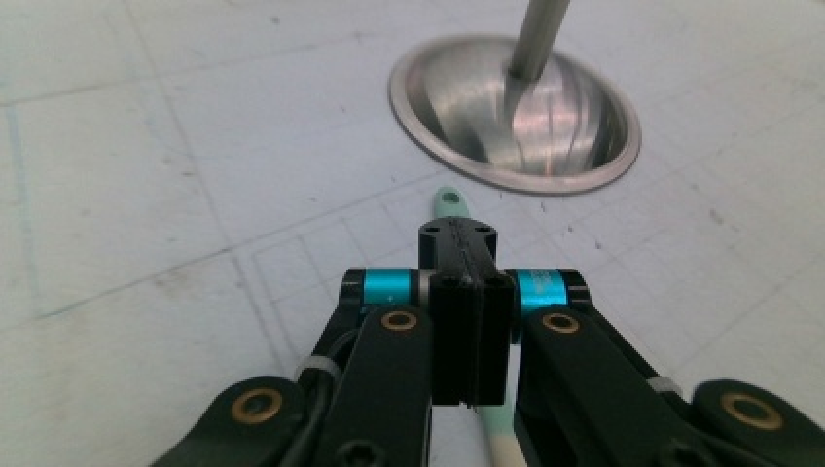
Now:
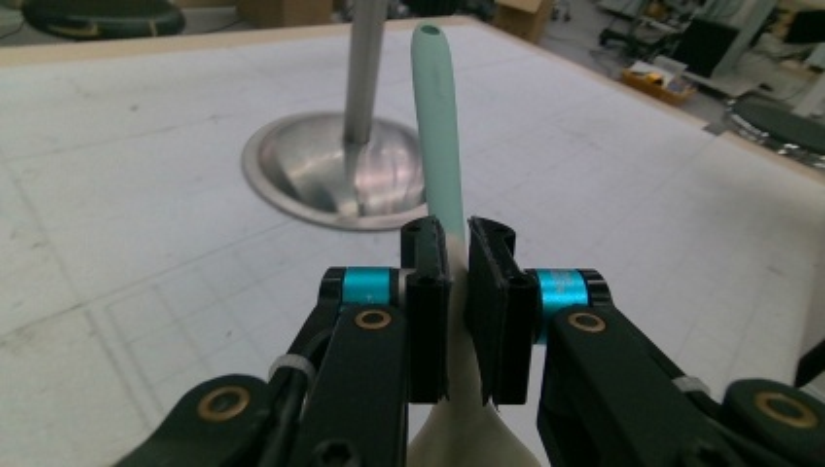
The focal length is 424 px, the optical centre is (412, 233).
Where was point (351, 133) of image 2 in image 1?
[520, 65]
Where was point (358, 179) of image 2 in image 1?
[520, 127]
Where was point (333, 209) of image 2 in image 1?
[487, 161]
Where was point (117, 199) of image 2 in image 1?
[261, 127]
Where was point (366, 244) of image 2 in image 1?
[531, 210]
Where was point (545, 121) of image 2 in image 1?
[756, 62]
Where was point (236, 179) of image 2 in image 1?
[382, 114]
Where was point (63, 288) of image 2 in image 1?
[211, 227]
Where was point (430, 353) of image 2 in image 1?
on the gripper
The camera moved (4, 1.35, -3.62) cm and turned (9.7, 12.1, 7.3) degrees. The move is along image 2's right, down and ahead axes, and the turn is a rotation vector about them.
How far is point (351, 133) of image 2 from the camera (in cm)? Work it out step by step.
In image 1: (520, 65)
Lens distortion: small
Without the rotation = (520, 65) rotated by (-9.7, -12.1, -7.3) degrees = (409, 141)
Shift in x = 409 - 351 = 58 px
Pixels from centre = 409 - 412 = -3 px
Depth = (focal length · move right - pixels from centre · move ahead) / shift = (424 · 4 - (-3) · (-3.62)) / 58 = (1696 - 10.86) / 58 = 1685.14 / 58 = 29.1 cm
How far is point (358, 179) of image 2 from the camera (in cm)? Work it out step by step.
In image 1: (520, 127)
Lens distortion: small
Without the rotation = (520, 127) rotated by (-9.7, -12.1, -7.3) degrees = (418, 196)
Shift in x = 418 - 358 = 60 px
Pixels from centre = 418 - 412 = 6 px
Depth = (focal length · move right - pixels from centre · move ahead) / shift = (424 · 4 - 6 · (-3.62)) / 60 = (1696 - (-21.72)) / 60 = 1717.72 / 60 = 28.6 cm
